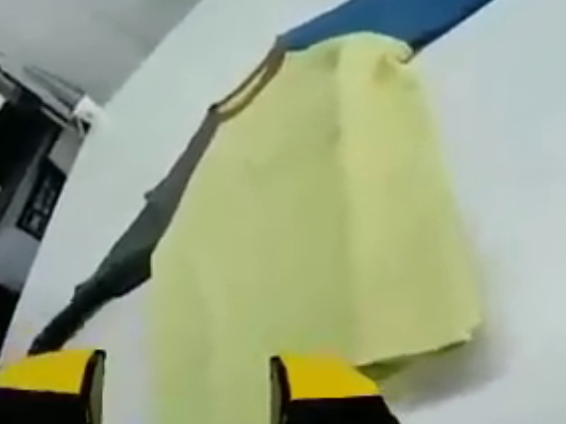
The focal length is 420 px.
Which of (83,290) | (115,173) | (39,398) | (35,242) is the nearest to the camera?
(39,398)

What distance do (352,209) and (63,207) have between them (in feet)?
2.750

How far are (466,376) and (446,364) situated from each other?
1.3 cm

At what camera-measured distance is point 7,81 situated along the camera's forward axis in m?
2.254

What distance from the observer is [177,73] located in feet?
2.665

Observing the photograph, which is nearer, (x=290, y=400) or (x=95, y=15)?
(x=290, y=400)

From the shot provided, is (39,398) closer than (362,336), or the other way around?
(39,398)

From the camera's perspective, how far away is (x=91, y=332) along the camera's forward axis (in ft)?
1.457

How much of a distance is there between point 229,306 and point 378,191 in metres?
0.133

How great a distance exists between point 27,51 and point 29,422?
305.8cm

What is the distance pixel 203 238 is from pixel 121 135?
23.19 inches

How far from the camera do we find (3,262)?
2.166 m

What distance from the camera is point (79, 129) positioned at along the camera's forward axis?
263.7 centimetres

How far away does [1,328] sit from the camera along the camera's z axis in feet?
7.580

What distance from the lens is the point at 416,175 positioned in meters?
0.246

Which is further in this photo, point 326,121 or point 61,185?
point 61,185

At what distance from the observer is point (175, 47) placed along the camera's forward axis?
981 millimetres

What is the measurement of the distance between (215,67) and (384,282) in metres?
0.541

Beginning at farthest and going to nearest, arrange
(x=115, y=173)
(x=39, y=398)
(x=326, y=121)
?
(x=115, y=173) → (x=326, y=121) → (x=39, y=398)

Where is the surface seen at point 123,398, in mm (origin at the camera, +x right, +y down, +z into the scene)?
(-130, 170, 330)

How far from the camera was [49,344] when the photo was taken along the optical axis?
1.621 feet

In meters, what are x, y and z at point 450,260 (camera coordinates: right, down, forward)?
(0.080, 0.024, 0.188)

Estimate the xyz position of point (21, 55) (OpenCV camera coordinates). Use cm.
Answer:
(-176.8, -107.2, 235.6)
